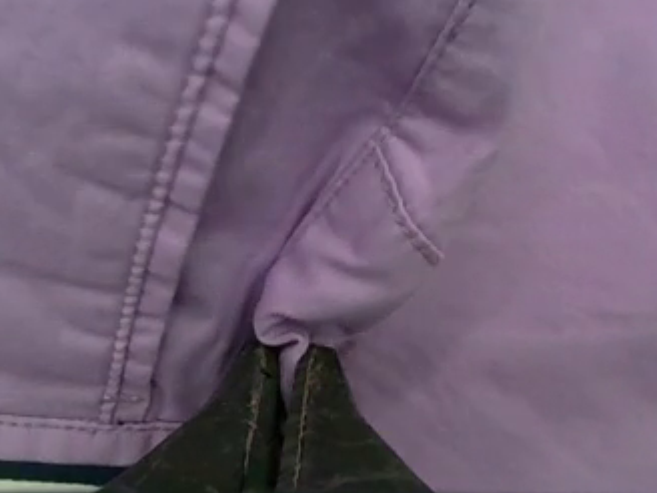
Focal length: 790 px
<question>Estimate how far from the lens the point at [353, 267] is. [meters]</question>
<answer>It's roughly 0.13 m from the lens.</answer>
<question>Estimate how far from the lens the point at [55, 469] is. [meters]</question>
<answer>It's roughly 0.13 m from the lens.</answer>
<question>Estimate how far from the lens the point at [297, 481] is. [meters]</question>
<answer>It's roughly 0.08 m from the lens.</answer>
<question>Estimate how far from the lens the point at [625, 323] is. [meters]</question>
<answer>It's roughly 0.18 m from the lens.</answer>
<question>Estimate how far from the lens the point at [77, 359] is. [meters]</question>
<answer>It's roughly 0.13 m from the lens.</answer>
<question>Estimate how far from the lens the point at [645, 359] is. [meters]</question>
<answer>It's roughly 0.18 m from the lens.</answer>
